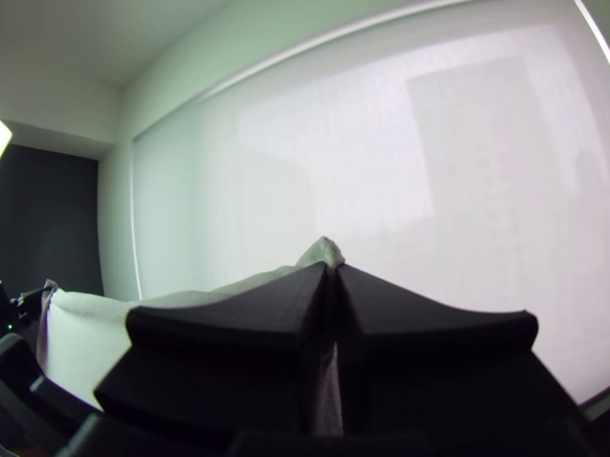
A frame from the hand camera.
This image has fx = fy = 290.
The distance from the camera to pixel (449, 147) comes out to 55.4 cm.
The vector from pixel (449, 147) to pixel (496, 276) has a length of 30.3 cm.
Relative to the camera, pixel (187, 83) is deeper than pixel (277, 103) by 18.3 cm.
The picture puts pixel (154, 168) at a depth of 106.6 cm.
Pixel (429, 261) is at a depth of 59.4 cm.
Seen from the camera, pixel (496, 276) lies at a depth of 52.5 cm.
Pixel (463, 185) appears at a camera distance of 54.7 cm.
